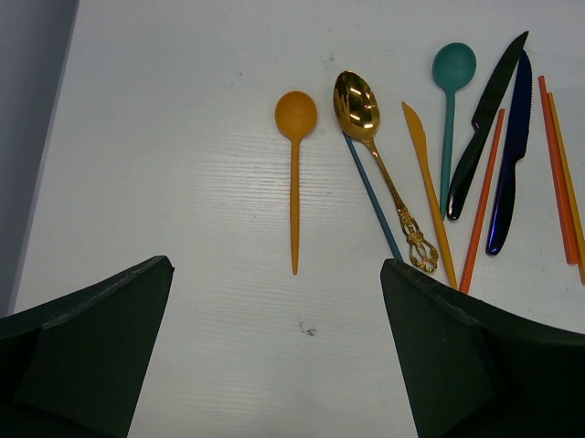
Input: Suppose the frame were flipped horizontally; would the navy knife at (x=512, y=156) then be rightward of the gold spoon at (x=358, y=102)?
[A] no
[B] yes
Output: [A] no
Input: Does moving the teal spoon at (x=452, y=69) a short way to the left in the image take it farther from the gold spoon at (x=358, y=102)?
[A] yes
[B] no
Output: [B] no
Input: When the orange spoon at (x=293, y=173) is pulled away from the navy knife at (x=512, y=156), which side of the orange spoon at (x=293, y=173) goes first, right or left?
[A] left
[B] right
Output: [A] left
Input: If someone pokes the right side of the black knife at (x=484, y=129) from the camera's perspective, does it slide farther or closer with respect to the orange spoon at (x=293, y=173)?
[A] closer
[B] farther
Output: [A] closer
